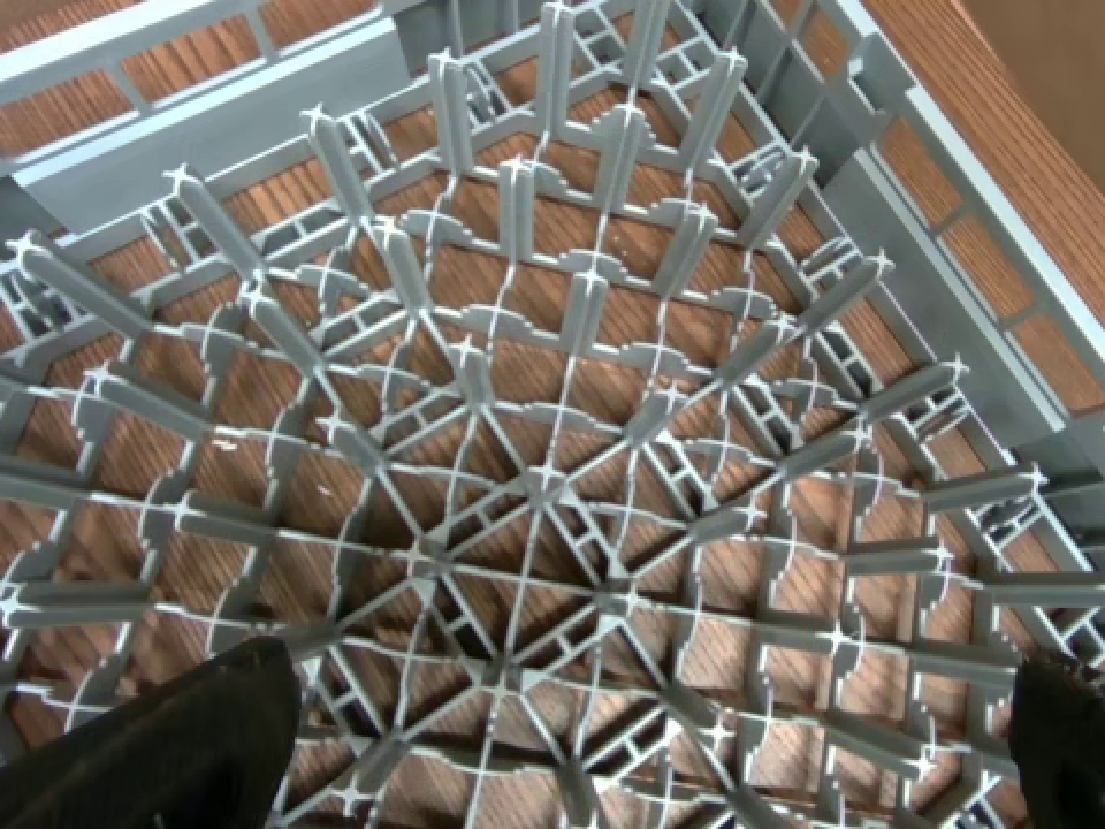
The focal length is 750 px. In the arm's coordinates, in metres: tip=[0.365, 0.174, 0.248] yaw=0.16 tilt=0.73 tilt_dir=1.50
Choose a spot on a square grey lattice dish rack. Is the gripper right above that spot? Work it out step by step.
Square grey lattice dish rack: at (836, 422)
Spot straight below the gripper: (544, 627)
Error right in the image: about 0.142 m
Error up in the image: about 0.100 m
Image right, in the arm's axes = (cos(yaw), sin(yaw)) = (cos(0.16), sin(0.16)) = (0.987, 0.159)
Image up, in the arm's axes = (-sin(yaw), cos(yaw)) = (-0.159, 0.987)
Move = error right * image right + error up * image up = 0.142 * (0.987, 0.159) + 0.100 * (-0.159, 0.987) = (0.124, 0.121) m
Target = tip + move = (0.365, 0.174) + (0.124, 0.121) = (0.489, 0.295) m
Length of the move = sqrt(0.124^2 + 0.121^2) = 0.173 m
Lined up (within 0.02 m)? 0.173 >= 0.02, so no
